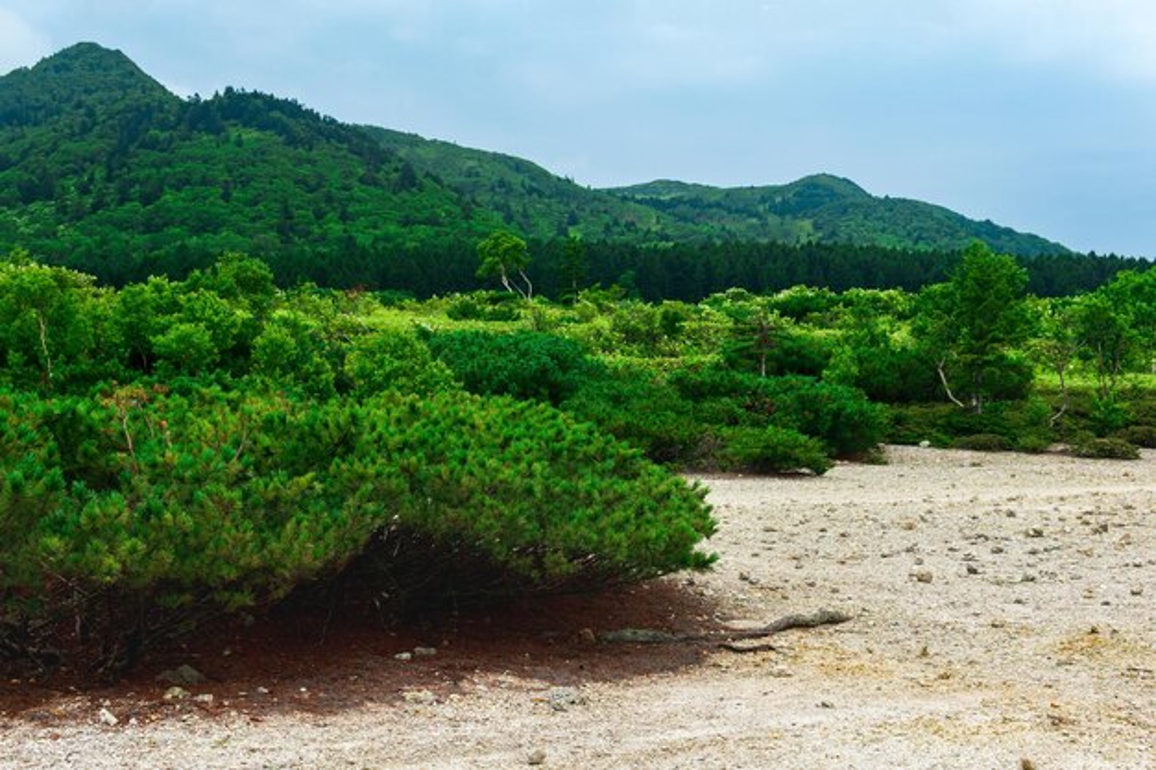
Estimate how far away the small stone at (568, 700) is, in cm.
514.8
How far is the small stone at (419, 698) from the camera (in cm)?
505.5
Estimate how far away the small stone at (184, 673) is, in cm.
507.8
